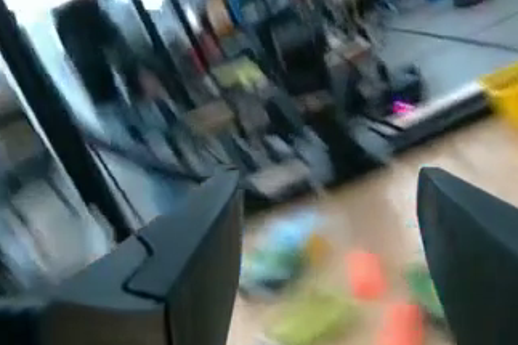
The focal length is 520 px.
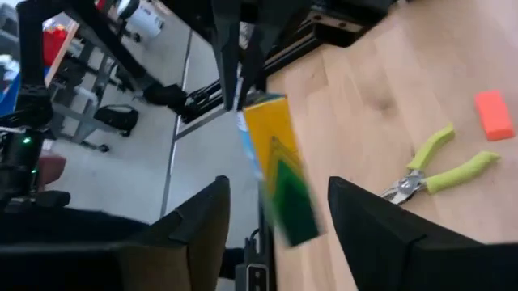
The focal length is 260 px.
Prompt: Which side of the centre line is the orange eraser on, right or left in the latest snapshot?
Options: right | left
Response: right

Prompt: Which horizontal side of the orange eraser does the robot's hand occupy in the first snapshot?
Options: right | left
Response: left

